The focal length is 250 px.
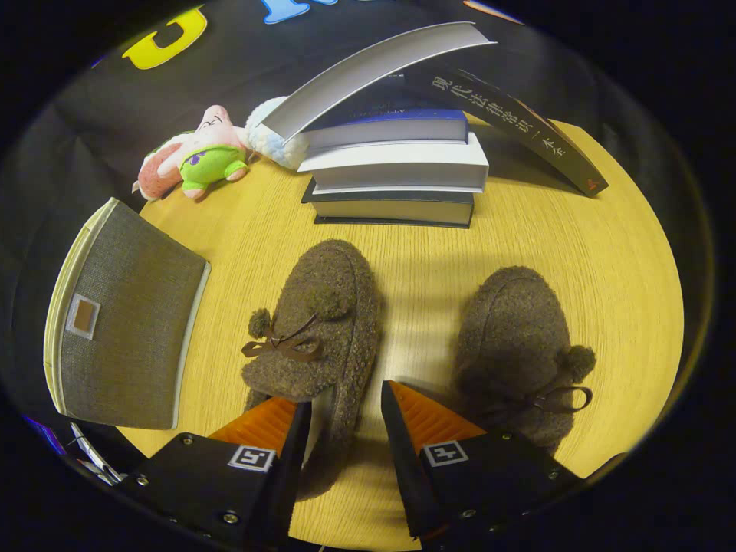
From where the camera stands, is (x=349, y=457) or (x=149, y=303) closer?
(x=349, y=457)

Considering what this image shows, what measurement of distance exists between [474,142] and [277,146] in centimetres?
24.3

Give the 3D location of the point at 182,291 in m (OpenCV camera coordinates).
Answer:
(-0.223, 0.020, 0.245)

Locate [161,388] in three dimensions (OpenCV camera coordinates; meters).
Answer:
(-0.234, 0.148, 0.187)

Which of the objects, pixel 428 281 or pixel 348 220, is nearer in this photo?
pixel 428 281

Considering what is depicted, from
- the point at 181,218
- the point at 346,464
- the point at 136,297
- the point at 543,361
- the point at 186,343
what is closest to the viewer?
the point at 543,361

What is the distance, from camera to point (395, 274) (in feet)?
0.740

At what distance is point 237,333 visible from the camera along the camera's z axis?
234 millimetres

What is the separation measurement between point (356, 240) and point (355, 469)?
0.248 metres

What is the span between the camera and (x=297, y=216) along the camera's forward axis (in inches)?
11.54

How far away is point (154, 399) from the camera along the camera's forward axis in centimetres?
17.1

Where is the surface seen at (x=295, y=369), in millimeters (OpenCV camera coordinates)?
(-38, 57, 123)

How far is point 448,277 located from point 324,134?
19.0 cm

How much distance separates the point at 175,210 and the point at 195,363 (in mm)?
408

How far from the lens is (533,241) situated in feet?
0.683

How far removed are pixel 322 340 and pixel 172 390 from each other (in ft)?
0.815

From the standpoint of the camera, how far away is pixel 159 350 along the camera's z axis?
197 millimetres

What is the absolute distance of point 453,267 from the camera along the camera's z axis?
216 mm

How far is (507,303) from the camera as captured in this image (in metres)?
0.138

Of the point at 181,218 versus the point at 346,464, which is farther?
the point at 181,218

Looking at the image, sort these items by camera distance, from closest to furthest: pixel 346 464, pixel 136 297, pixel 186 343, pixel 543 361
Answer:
pixel 543 361 → pixel 346 464 → pixel 136 297 → pixel 186 343

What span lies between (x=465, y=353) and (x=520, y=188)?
0.233 m

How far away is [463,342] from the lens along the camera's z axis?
5.92 inches
